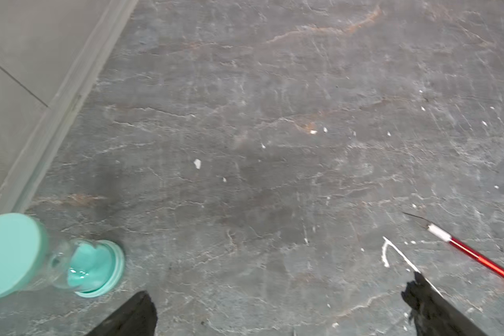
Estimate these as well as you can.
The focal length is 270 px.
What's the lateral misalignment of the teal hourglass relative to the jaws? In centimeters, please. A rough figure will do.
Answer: left: 14 cm
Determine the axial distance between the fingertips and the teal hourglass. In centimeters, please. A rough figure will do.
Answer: about 5 cm
